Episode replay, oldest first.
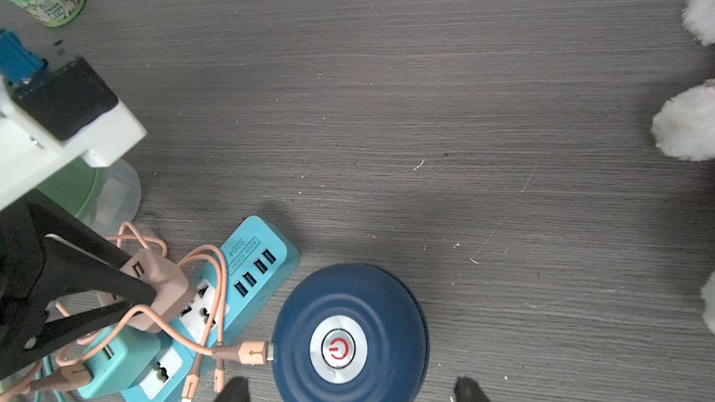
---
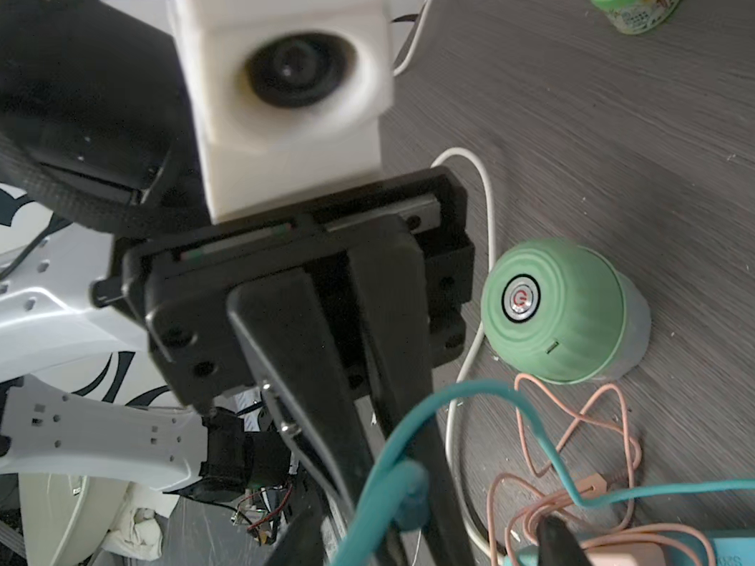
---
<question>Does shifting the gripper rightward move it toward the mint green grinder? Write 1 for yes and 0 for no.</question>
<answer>1</answer>
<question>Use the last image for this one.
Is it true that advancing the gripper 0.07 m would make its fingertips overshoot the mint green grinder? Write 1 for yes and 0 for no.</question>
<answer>0</answer>
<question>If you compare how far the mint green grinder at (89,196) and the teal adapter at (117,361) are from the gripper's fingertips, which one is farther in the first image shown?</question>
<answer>the mint green grinder</answer>
